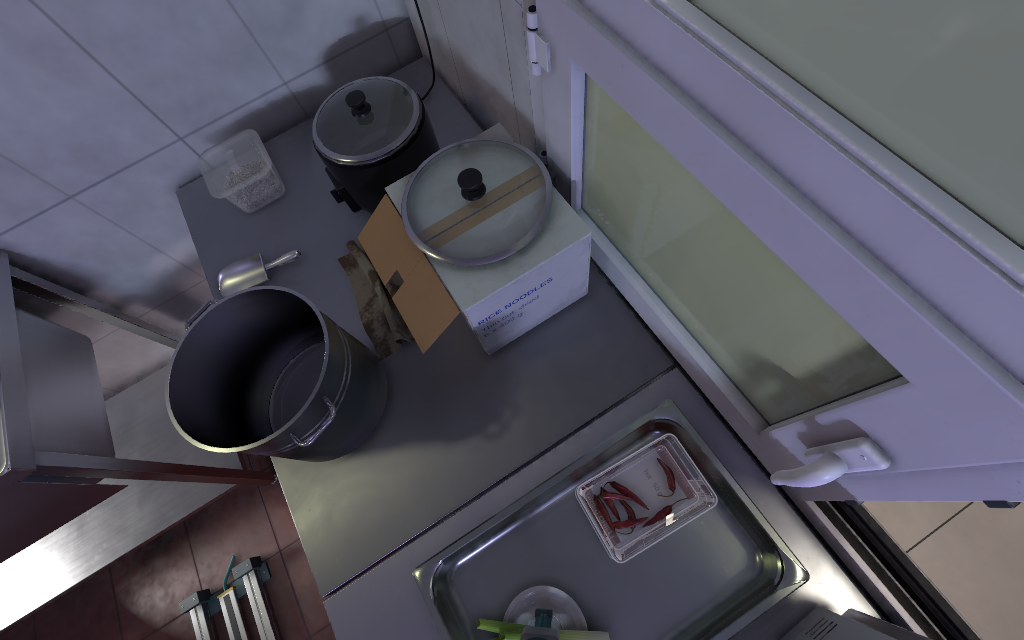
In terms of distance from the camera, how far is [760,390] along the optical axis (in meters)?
0.68

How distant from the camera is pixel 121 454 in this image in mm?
1601

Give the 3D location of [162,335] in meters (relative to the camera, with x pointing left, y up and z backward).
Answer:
(1.207, -0.054, -1.544)

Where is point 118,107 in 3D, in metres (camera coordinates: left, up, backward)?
(0.902, 0.487, -1.025)

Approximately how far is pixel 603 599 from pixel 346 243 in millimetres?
919

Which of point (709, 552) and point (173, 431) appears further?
point (173, 431)

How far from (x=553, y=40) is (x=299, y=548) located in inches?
69.06

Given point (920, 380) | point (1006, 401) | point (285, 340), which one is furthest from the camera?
point (285, 340)

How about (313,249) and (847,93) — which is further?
(313,249)

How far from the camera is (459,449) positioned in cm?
86.8

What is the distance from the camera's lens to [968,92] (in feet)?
0.91

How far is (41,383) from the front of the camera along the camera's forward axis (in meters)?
1.07

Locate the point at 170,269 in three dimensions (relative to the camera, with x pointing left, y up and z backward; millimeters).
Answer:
(1089, 161, -1427)

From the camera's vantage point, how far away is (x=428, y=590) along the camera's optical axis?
0.73 meters

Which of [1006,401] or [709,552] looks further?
[709,552]

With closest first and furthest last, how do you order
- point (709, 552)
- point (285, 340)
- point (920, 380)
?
point (920, 380) → point (709, 552) → point (285, 340)

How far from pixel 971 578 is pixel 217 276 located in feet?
7.47

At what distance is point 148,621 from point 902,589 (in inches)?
85.32

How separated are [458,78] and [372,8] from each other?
0.962 ft

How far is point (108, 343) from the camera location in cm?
152.3

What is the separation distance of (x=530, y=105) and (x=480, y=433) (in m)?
0.62

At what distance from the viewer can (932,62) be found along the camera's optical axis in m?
0.28

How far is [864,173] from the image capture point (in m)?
0.34
